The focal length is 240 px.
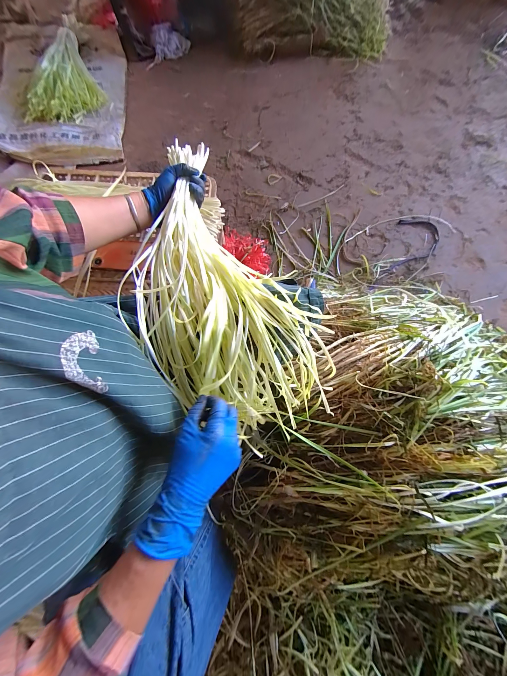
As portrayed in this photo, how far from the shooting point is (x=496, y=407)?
0.447 m

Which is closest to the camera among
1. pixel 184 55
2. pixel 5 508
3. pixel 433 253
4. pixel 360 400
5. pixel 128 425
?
pixel 5 508

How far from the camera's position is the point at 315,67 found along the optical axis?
1173mm

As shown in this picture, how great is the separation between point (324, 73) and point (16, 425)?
5.806 ft

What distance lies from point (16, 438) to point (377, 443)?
1.539ft

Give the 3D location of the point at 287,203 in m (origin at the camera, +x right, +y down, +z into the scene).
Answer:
(0.132, -0.522, 0.919)

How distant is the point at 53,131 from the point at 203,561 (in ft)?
4.924

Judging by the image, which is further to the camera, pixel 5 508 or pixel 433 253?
pixel 433 253

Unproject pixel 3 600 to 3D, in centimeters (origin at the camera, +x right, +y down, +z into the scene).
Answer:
(-15.6, 16.4, 14.7)

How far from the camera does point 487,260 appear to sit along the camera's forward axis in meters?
0.851

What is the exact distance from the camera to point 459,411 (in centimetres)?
42.2

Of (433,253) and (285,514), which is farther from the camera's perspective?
(433,253)

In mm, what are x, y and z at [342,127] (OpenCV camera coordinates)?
(390, -929, 1042)

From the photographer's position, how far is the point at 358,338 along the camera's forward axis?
52.1 cm

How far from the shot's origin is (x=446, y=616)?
19.82 inches

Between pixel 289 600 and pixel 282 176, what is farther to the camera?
pixel 282 176

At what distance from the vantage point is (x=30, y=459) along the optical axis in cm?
16.1

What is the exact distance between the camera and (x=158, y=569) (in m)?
0.220

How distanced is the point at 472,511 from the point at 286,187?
3.517 ft

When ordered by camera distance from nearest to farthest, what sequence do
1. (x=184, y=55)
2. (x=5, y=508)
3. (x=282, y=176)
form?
(x=5, y=508)
(x=282, y=176)
(x=184, y=55)

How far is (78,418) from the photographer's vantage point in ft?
0.655

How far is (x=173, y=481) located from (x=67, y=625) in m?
0.131

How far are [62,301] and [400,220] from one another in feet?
3.569
